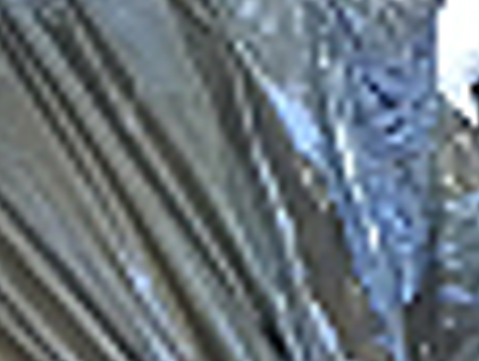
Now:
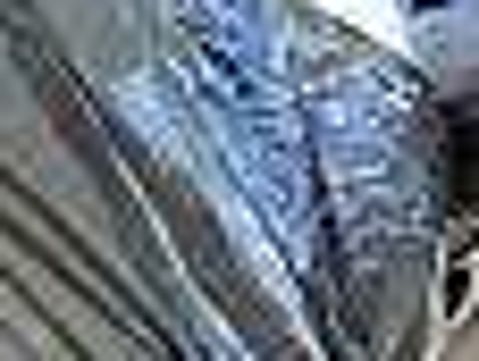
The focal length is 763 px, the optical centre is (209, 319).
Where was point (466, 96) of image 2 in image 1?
out of view
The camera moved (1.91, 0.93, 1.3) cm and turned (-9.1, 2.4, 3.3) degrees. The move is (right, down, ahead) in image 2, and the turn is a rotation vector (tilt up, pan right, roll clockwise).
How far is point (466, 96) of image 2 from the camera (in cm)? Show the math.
Same point in image 1: out of view, so can't triangulate
Estimated depth ≈ 25.1 cm
